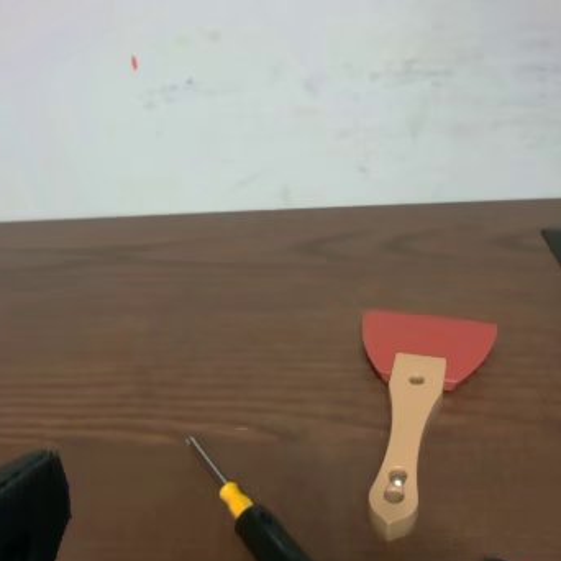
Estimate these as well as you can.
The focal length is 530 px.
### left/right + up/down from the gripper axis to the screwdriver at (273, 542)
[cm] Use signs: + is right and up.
[-2.6, -14.0]

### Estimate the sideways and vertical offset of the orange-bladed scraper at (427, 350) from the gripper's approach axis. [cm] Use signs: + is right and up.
[6.6, -12.0]

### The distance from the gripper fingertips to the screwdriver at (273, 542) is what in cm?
17.5

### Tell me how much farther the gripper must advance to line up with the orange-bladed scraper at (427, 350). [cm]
24.0

